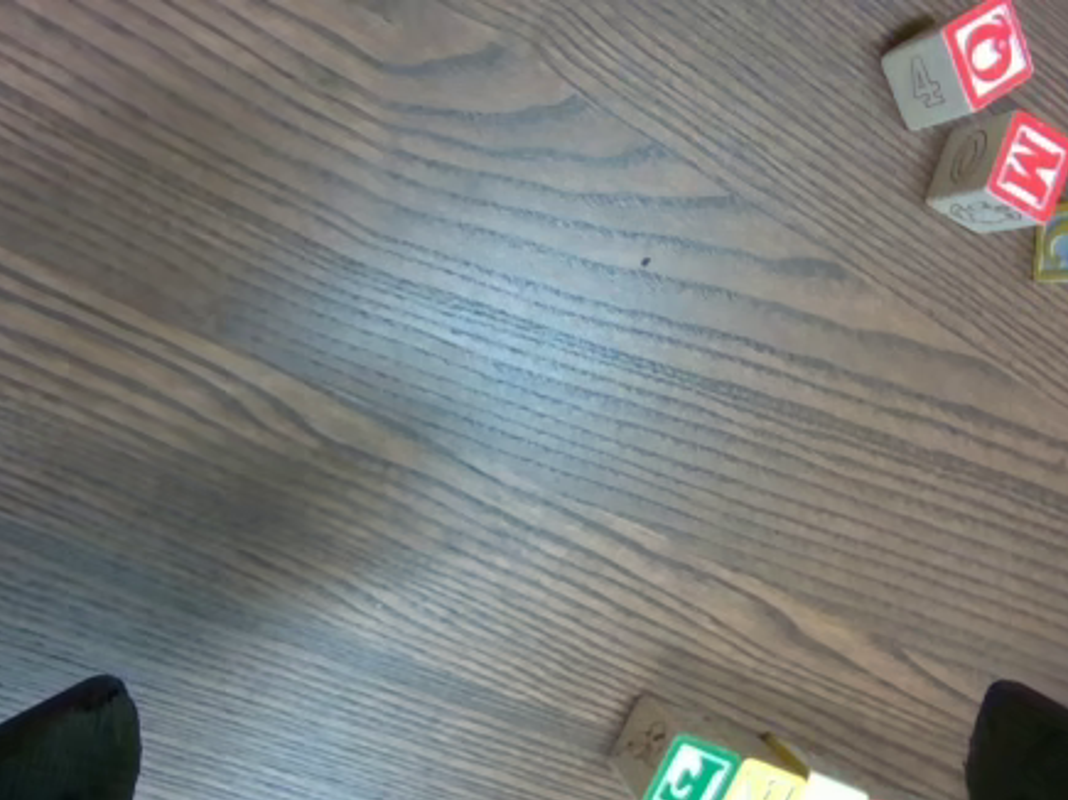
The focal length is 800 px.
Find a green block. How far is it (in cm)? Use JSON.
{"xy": [700, 764], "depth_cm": 27.2}
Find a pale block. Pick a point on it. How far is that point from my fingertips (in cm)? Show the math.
Where the fingertips would meet: pixel (536, 726), depth ~ 9.5 cm
Pale block: pixel (1000, 173), depth ~ 27.3 cm
Forward = object depth - fingertip depth = 27.3 - 9.5 = 17.8 cm
Right of the fingertips ~ 15.8 cm
Down from the fingertips ~ -12.7 cm
Total distance = sqrt(forward**2 + right**2 + down**2) = sqrt(17.8**2 + 15.8**2 + (-12.7)**2) = 27.0 cm
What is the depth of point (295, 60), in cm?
23.2
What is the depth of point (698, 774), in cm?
27.2
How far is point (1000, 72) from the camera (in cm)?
26.7
